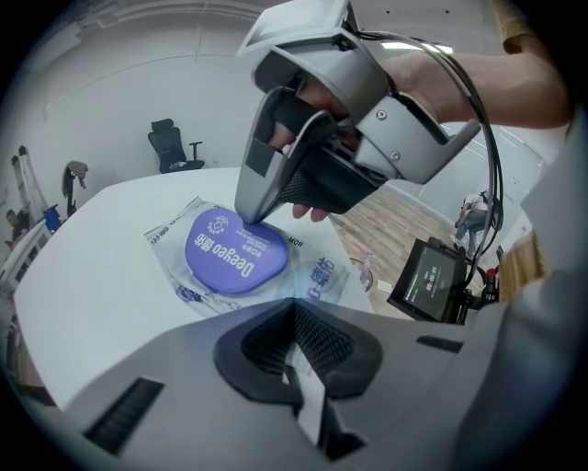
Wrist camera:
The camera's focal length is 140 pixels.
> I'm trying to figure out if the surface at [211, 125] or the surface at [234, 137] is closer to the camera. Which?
the surface at [211, 125]
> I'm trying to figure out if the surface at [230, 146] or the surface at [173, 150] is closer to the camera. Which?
the surface at [173, 150]
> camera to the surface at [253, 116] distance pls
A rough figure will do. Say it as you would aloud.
one hundred ninety-eight centimetres
